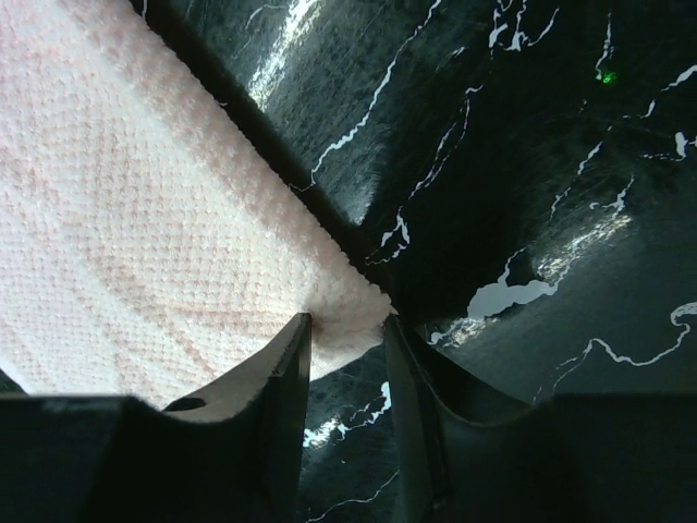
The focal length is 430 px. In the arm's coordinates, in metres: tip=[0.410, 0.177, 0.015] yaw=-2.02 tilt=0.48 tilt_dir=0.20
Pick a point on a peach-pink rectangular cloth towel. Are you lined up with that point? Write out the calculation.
Peach-pink rectangular cloth towel: pixel (158, 253)
Where the gripper would land: (347, 321)
Offset right in the image ≈ -0.074 m
Offset up in the image ≈ 0.018 m
Image right, in the arm's axes = (cos(yaw), sin(yaw)) = (cos(-2.02), sin(-2.02)) = (-0.434, -0.901)
Image up, in the arm's axes = (-sin(yaw), cos(yaw)) = (0.901, -0.434)
Move = offset right · image right + offset up · image up = -0.074 · (-0.434, -0.901) + 0.018 · (0.901, -0.434) = (0.048, 0.059) m
New position = tip + move = (0.410, 0.177) + (0.048, 0.059) = (0.458, 0.236) m
Length of the move = √(0.048² + 0.059²) = 0.076 m
Lined up (within 0.02 m)? 0.076 ≥ 0.02, so no
